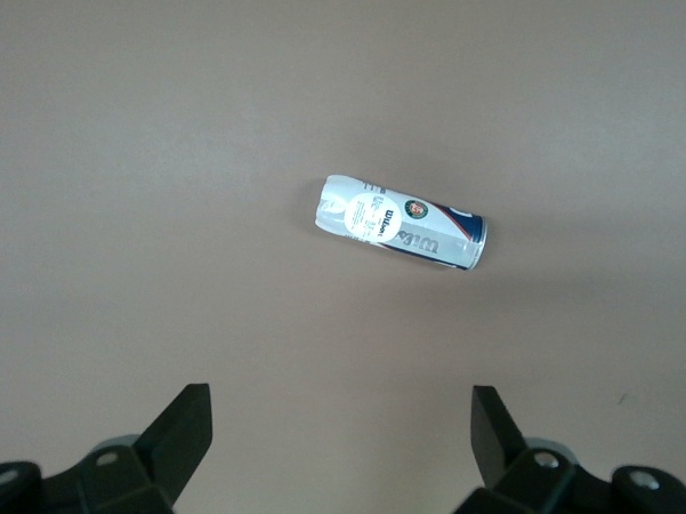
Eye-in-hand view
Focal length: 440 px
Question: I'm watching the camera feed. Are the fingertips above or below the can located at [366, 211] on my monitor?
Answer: Below.

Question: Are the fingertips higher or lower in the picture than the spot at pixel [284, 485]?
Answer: Higher.

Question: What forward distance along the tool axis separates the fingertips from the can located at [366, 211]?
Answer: Approx. 38.9 centimetres.

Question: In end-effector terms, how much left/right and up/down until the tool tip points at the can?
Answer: Right by 0.7 centimetres, up by 6.9 centimetres.

